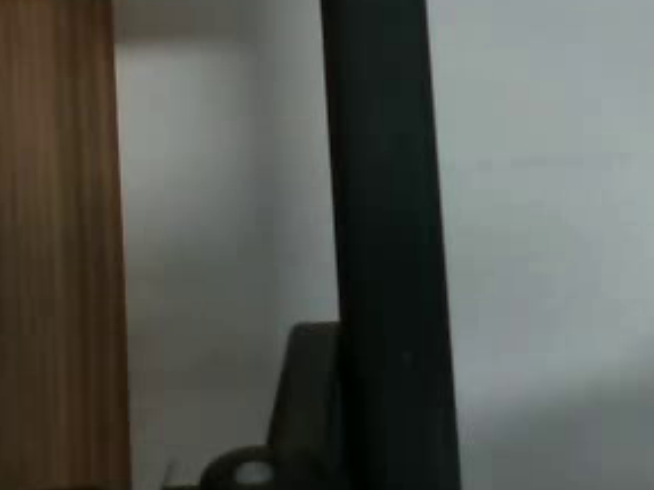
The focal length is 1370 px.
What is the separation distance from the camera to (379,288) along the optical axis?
0.551 ft

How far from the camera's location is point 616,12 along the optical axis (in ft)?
0.822

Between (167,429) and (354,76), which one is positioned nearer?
(354,76)

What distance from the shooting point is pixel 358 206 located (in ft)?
0.556

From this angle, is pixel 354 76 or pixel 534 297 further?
pixel 534 297

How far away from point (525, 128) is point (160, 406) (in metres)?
0.083

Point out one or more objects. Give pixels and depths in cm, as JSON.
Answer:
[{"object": "handle", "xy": [377, 99], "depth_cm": 17.1}]

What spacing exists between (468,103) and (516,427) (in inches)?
2.34

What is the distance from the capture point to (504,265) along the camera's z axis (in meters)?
0.248

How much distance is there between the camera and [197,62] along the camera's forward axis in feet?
0.841

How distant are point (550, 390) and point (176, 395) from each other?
0.219 feet

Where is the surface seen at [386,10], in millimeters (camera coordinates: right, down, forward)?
(7, -30, 172)

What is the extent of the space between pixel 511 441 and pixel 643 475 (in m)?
0.024

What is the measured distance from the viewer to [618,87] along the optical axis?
0.249 meters

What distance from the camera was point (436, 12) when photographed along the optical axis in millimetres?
254

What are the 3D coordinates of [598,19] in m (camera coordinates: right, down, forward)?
(0.050, -0.042, 0.251)

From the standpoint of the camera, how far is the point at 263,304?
251mm
